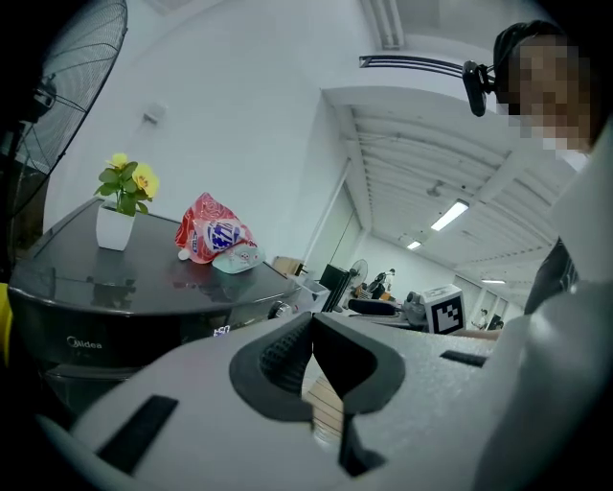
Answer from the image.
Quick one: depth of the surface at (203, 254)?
28.9 cm.
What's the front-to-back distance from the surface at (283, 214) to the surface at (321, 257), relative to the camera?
Looks like 155.8 cm.
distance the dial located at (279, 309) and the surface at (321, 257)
About 261.0 cm.
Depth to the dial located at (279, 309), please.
I'd estimate 35.1 cm.
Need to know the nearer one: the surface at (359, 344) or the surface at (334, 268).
The surface at (359, 344) is closer.
